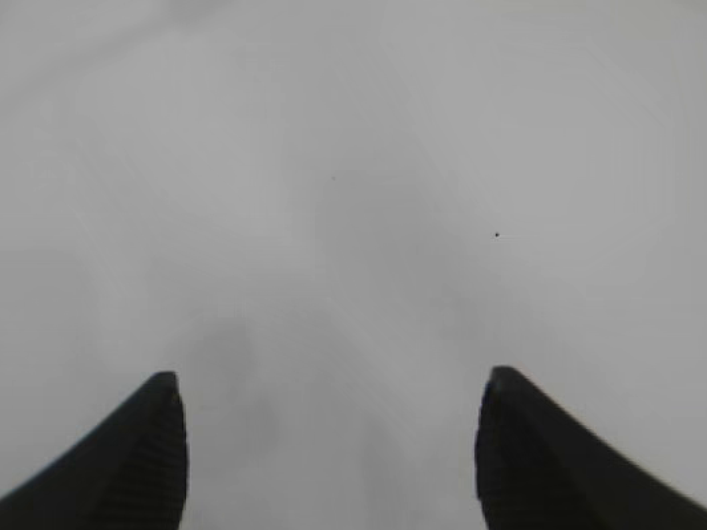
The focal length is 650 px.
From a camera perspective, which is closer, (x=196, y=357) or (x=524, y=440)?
(x=524, y=440)

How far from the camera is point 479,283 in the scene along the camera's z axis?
0.27 meters

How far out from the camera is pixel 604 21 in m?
0.27

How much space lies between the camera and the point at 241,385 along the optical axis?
0.28 meters

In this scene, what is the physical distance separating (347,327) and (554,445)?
186 millimetres

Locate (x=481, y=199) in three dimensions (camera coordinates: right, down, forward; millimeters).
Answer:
(53, -27, 270)

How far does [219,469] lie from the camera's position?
0.915 ft

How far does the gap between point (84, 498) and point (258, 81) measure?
215mm

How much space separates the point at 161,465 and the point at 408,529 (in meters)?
0.20

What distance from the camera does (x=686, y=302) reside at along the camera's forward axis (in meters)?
0.27

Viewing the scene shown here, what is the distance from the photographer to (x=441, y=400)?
277 millimetres

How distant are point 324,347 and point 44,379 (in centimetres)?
11.9

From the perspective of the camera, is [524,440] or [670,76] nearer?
[524,440]

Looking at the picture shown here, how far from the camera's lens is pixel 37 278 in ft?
0.89

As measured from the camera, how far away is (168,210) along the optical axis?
270mm

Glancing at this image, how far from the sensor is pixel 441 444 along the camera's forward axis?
279mm

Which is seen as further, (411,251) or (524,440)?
(411,251)

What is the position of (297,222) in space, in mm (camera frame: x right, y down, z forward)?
(-24, -18, 271)

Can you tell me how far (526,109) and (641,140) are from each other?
0.05m

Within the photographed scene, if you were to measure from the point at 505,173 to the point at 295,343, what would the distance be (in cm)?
11.2

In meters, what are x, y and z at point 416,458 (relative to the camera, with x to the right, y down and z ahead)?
(0.027, 0.082, 0.279)
